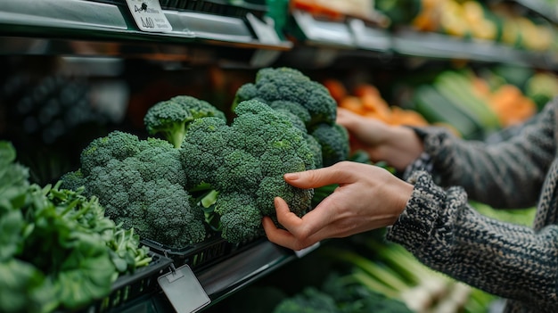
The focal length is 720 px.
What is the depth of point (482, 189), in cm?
124.8
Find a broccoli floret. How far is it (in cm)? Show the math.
Location: (248, 166)
Edge pixels: (237, 105), (262, 234)
Size in the image = √((262 - 237)² + (234 - 105)²) = 131 px
Actual size ≈ 14.2 cm
Depth = focal length × actual size / size in the image = 720 × 14.2 / 131 = 78.0 cm
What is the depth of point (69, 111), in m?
1.094
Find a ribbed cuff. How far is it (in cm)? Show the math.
Location: (418, 213)
Edge pixels: (406, 247), (431, 178)
Size in the image = √((431 - 406)² + (247 - 178)²) = 73 px
Actual size ≈ 8.7 cm
Depth = focal length × actual size / size in the image = 720 × 8.7 / 73 = 85.8 cm
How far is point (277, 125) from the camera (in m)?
0.799
